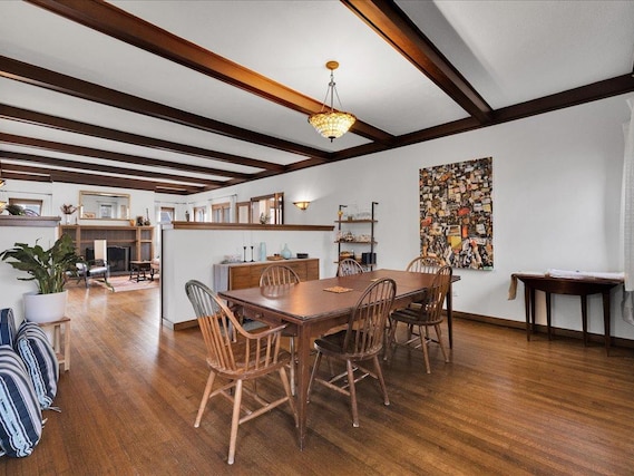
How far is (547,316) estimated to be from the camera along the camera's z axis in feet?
12.1

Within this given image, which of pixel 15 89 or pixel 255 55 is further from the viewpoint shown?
pixel 15 89

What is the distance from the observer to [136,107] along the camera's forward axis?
12.3ft

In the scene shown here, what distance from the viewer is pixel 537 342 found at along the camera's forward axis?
11.9 ft

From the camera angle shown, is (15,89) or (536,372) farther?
(15,89)

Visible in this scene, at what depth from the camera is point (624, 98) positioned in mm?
3422

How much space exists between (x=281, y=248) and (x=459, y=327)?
2.90 meters

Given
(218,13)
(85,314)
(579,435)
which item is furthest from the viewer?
(85,314)

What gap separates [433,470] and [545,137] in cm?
386

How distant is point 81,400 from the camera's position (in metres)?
2.34

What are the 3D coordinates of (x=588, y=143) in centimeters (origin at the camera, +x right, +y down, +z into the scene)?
(295, -103, 361)

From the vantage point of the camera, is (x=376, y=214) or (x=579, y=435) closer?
(x=579, y=435)

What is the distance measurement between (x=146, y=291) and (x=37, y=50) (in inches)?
194

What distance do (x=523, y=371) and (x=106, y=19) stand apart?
425cm

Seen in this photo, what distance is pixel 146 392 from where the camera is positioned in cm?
247

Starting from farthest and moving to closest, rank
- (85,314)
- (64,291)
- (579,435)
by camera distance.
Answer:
1. (85,314)
2. (64,291)
3. (579,435)

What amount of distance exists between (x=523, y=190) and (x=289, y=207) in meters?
4.57

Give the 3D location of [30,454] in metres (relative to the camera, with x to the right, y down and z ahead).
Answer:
(-1.58, 1.19, 1.78)

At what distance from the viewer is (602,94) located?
352cm

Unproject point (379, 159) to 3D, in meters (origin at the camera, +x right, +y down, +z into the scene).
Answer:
(1.05, -1.32, 5.58)

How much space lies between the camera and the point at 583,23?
2574 mm

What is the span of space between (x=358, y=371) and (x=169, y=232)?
2.95 m

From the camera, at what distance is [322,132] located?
3167 mm
